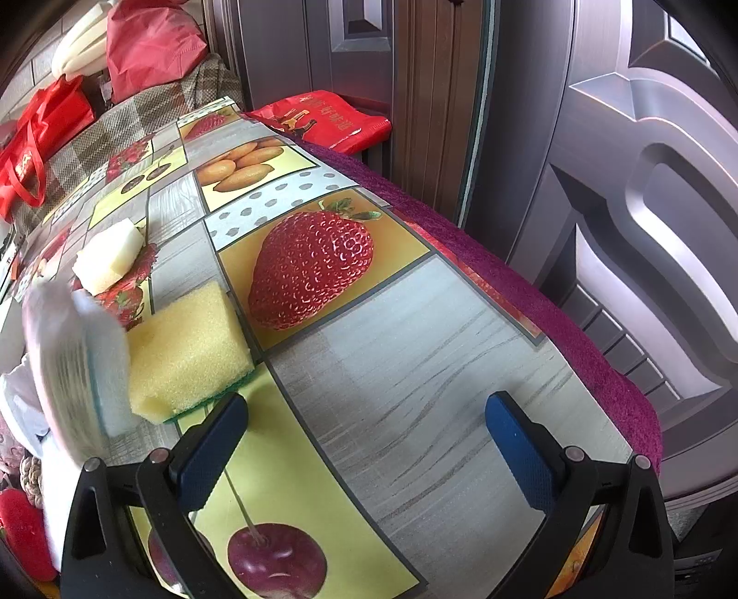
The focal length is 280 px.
The point at [205, 220] is at a depth of 179 millimetres.
The picture puts the point at [447, 433] at a depth of 99 millimetres.
From the lens, the point at [145, 245] is about 174 millimetres away.
From the viewpoint of this photo, the point at [478, 308] is 125 millimetres away.
The point at [361, 239] has a depth from the camera of 155 millimetres.
Comparing the point at [342, 549] with the point at [160, 153], the object at greater depth is the point at [160, 153].
